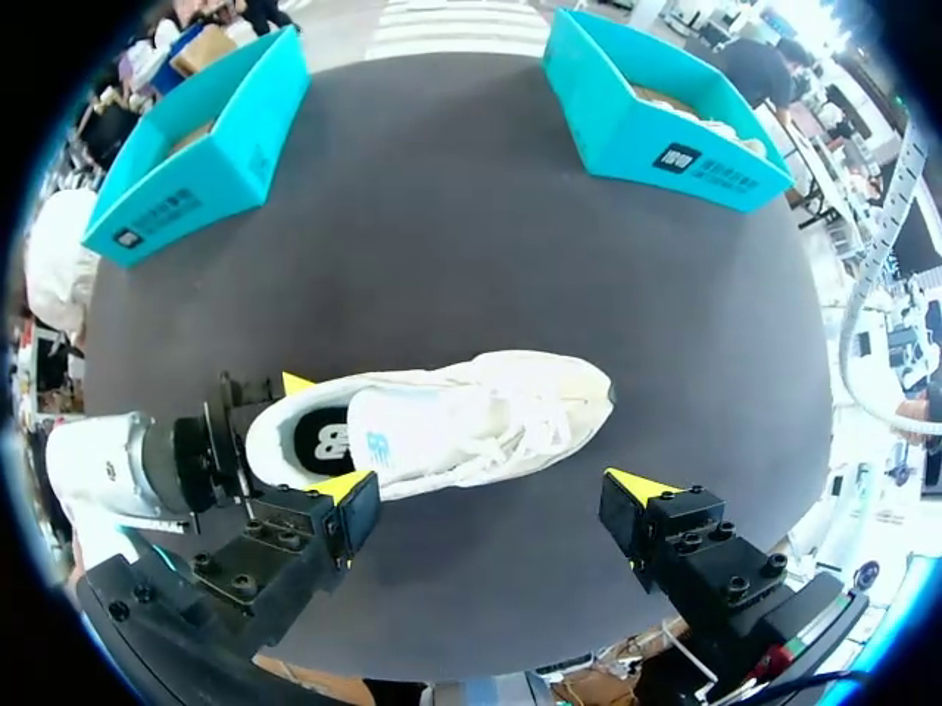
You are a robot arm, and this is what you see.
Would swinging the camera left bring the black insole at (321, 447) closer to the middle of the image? yes
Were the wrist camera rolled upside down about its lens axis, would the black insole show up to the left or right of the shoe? right
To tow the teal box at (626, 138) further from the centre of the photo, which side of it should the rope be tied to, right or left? right
